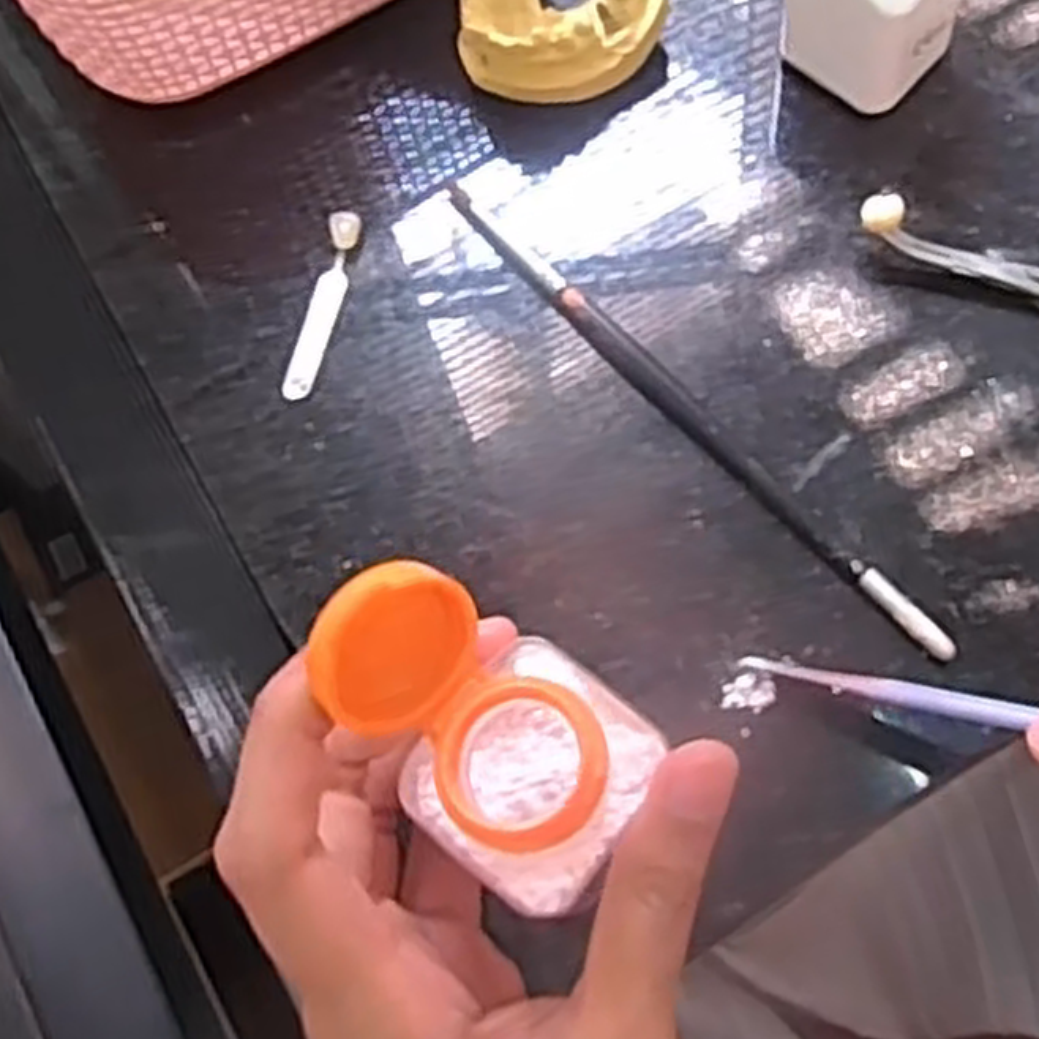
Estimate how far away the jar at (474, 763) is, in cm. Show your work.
Opposite edges: (321, 608), (618, 843)
Physical size parallel to the image plane ≈ 6.8 cm
Size in pixels = √((618 − 321)² + (843 − 608)²) = 379 px
Focal length ≈ 1250 px
Depth = focal length × physical size / size in pixels = 1250 × 6.8 / 379 = 22.4 cm
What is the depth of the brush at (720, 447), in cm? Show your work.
Opposite edges: (449, 191), (950, 661)
Physical size parallel to the image plane ≈ 18.3 cm
Size in pixels = √((950 − 449)² + (661 − 191)²) = 687 px
Depth = focal length × physical size / size in pixels = 1250 × 18.3 / 687 = 33.3 cm
